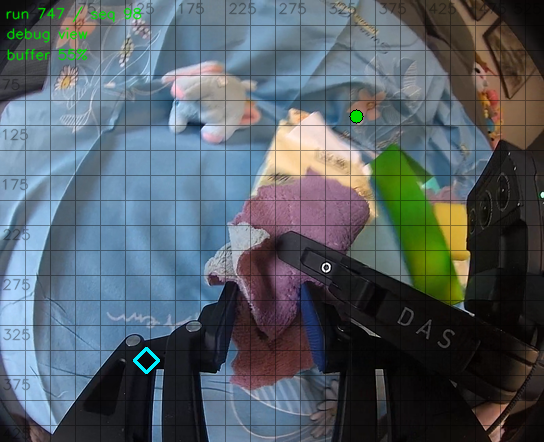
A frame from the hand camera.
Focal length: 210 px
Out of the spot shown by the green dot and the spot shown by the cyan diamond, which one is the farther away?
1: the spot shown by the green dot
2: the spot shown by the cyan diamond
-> 1
